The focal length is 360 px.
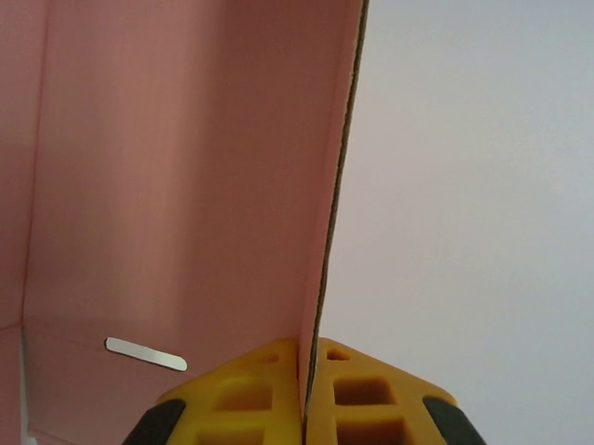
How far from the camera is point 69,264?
0.134m

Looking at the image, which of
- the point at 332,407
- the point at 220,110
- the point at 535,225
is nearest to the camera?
the point at 332,407

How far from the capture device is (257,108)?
0.114 metres

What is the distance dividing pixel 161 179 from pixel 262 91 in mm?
46

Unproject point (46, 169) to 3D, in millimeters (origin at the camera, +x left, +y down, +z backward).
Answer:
(92, -19, -131)

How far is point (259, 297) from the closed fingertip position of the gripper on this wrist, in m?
0.032

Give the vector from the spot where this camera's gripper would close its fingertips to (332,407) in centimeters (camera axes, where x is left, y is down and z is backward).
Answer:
(-0.5, -0.4, 3.2)

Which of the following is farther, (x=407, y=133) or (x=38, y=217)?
(x=407, y=133)

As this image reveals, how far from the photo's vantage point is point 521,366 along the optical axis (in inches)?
12.63

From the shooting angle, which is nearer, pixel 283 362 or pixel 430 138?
pixel 283 362

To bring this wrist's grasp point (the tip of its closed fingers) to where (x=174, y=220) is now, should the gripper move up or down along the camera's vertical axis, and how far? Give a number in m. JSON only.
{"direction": "up", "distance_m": 0.036}

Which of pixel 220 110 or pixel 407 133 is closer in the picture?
pixel 220 110

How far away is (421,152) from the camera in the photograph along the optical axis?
320 mm

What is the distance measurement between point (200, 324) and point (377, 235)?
0.753 feet

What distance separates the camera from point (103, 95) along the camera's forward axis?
0.127 meters

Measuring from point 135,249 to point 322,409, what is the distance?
95 millimetres

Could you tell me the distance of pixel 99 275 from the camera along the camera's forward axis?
133mm

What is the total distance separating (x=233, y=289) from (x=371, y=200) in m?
0.228

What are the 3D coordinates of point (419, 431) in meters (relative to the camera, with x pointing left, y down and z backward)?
(-0.018, 0.032, -0.055)

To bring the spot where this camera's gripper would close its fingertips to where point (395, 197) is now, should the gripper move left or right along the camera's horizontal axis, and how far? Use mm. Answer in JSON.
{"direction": "right", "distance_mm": 86}

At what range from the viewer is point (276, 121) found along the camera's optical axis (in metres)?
0.112

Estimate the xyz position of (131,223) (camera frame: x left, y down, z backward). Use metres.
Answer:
(0.060, 0.001, -0.128)

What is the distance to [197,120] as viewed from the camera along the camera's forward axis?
0.120 metres

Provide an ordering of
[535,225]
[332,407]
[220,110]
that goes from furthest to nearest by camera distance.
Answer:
[535,225] > [220,110] > [332,407]

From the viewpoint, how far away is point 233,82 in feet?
0.379
